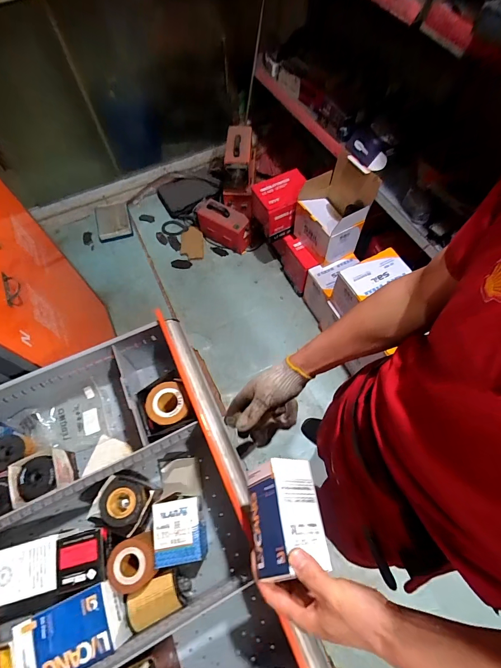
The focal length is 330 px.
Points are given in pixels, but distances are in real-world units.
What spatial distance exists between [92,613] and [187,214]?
196.4 cm

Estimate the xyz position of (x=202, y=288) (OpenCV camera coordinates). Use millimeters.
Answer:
(-260, -245, 1794)

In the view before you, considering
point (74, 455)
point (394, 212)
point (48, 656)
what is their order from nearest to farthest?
point (48, 656)
point (74, 455)
point (394, 212)

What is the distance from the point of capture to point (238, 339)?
173.5 centimetres

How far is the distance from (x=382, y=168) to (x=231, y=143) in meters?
0.82

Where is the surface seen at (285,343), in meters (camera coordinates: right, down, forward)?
(0.183, 0.048, 1.749)

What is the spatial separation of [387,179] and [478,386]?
129.5cm

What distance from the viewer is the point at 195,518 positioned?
548 mm

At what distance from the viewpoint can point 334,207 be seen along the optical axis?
156.8cm

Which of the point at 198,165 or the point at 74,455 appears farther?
the point at 198,165

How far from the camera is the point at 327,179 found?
1461 millimetres

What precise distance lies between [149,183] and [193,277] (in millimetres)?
749

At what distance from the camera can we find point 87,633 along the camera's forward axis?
0.48 m

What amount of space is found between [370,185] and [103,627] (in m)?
1.51

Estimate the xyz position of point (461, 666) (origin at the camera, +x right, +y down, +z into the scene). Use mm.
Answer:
(210, 332, 333)

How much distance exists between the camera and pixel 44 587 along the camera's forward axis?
1.693ft

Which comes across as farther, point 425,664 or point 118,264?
point 118,264

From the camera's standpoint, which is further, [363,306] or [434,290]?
[363,306]

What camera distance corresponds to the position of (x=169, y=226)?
204.6cm

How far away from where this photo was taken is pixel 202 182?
7.075 feet

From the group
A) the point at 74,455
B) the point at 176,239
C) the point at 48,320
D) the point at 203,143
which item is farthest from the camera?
the point at 203,143

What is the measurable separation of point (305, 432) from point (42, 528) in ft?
3.50

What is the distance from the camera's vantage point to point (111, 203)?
2.09 meters
